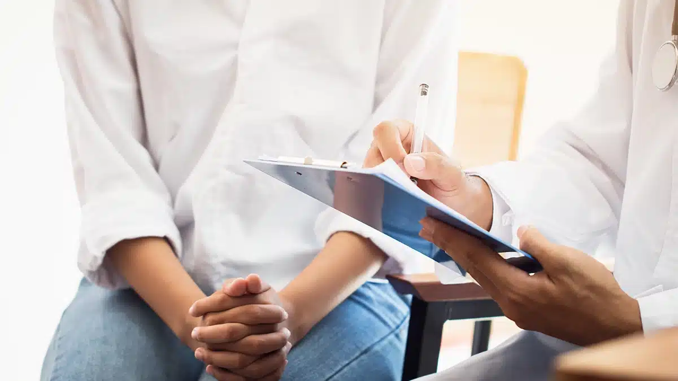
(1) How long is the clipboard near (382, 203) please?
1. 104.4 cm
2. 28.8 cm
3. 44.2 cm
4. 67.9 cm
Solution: 2.
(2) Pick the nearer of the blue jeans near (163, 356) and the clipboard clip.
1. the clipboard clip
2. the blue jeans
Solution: 1.
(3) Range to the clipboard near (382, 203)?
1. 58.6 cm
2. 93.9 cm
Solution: 1.
